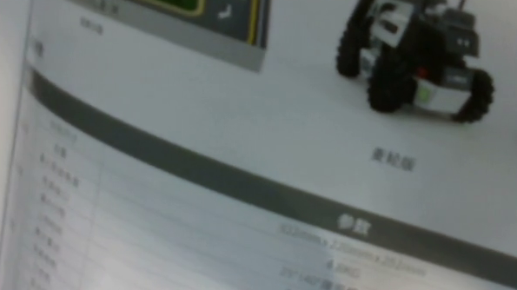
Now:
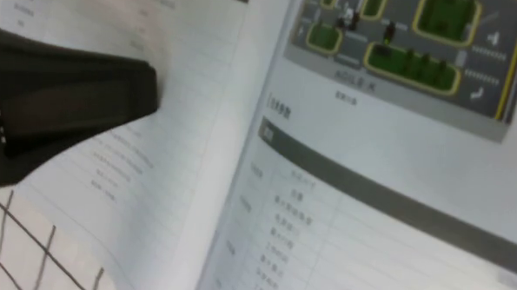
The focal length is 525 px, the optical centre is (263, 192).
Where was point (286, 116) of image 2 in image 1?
[40, 54]
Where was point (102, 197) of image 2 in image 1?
out of view
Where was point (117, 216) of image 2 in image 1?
out of view
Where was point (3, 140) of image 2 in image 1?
out of view
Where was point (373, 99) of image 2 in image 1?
[119, 25]
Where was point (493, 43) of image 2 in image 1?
out of view
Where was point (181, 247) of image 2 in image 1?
out of view
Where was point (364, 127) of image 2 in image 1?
[115, 61]
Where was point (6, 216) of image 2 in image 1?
out of view
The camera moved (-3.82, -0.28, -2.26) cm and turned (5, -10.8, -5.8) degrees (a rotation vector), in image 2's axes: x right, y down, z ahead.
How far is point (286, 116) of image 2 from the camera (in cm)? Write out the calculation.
Match in image 1: (40, 54)
Lens distortion: small
Corrected for the turn = (40, 54) rotated by (-5, 10.8, 5.8) degrees = (164, 93)
Shift in x = 164 - 286 = -122 px
Pixels from centre = 164 - 263 = -99 px
Depth = (focal length × move right - pixels from centre × move ahead) / shift = (525 × (-3.82) - (-99) × (-2.26)) / (-122) = (-2005.5 - 223.74) / (-122) = -2229.24 / (-122) = 18.3 cm
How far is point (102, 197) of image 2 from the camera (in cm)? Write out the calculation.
Match in image 1: out of view, so can't triangulate
Estimated depth ≈ 26.3 cm
